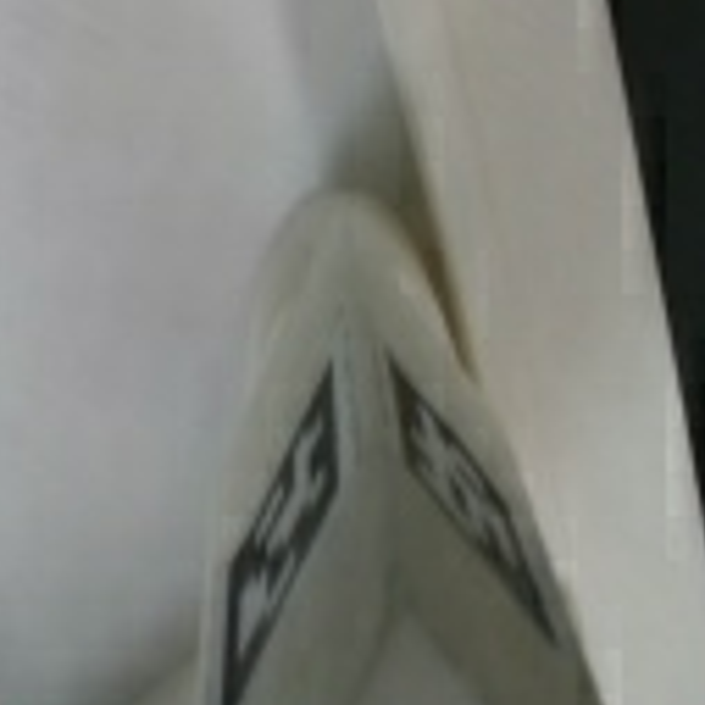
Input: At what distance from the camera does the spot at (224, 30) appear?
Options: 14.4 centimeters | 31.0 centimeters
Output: 14.4 centimeters
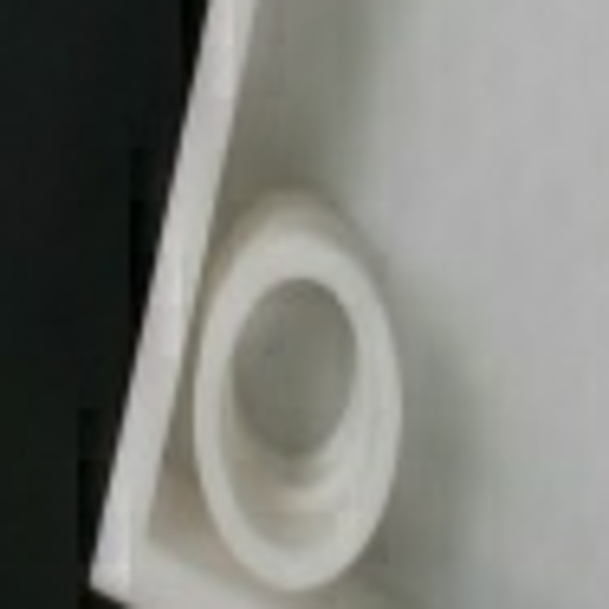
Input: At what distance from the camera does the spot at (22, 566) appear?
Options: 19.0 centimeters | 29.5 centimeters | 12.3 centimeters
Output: 19.0 centimeters
